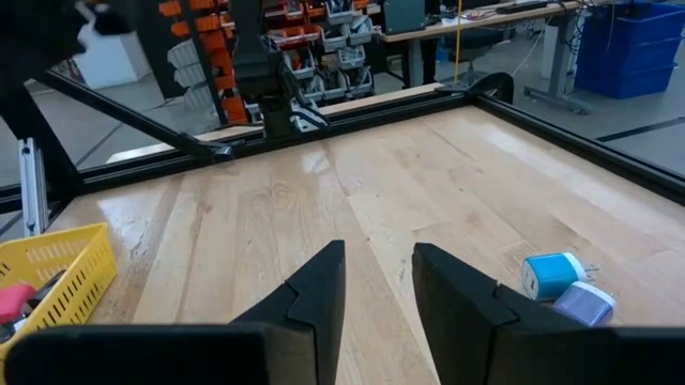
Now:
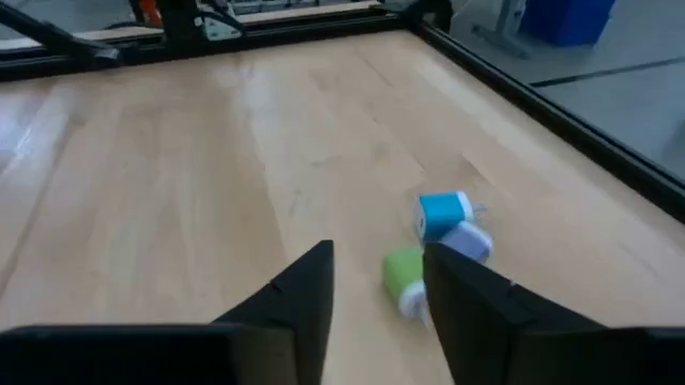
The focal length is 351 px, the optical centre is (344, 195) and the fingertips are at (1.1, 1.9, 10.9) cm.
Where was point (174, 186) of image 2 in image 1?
[293, 260]
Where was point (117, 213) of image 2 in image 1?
[250, 284]
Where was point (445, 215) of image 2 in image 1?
[557, 276]
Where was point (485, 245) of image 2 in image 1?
[606, 304]
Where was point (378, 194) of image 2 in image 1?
[480, 259]
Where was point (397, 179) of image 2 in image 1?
[497, 244]
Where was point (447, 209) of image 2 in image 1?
[558, 269]
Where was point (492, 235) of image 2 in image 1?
[611, 294]
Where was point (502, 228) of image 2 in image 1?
[619, 286]
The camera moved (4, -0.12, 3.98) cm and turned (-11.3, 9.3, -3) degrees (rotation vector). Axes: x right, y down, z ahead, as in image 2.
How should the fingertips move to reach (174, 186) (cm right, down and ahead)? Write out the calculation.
Match in image 1: (293, 260)
Lens distortion: small
With the camera's turn undone = (293, 260) rotated by (11.3, -9.3, 3) degrees = (232, 187)
Parallax in x = 232 - 174 = 58 px
Pixels from centre = 232 - 344 = -112 px
Depth = (focal length * move right - pixels from centre * move ahead) / parallax = (351 * 4 - (-112) * 3.98) / 58 = (1404 - (-445.76)) / 58 = 1849.76 / 58 = 31.9 cm
Right of the camera: about -15.6 cm
Down from the camera: about -0.8 cm
From the fingertips = (right, down, depth) - fingertips = (-15.6, -0.8, 31.9) - (1.1, 1.9, 10.9) = (-16.7, -2.7, 21.0) cm
Between the fingers? no
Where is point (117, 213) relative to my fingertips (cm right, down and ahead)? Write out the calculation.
Match in image 1: (250, 284)
Lens distortion: small
With the camera's turn undone = (250, 284) rotated by (11.3, -9.3, 3) degrees = (186, 209)
Parallax in x = 186 - 117 = 69 px
Pixels from centre = 186 - 344 = -158 px
Depth = (focal length * move right - pixels from centre * move ahead) / parallax = (351 * 4 - (-158) * 3.98) / 69 = (1404 - (-628.84)) / 69 = 2032.84 / 69 = 29.5 cm
Right of the camera: about -19.4 cm
Down from the camera: about 1.5 cm
From the fingertips = (right, down, depth) - fingertips = (-19.4, 1.5, 29.5) - (1.1, 1.9, 10.9) = (-20.5, -0.4, 18.6) cm
Between the fingers? no
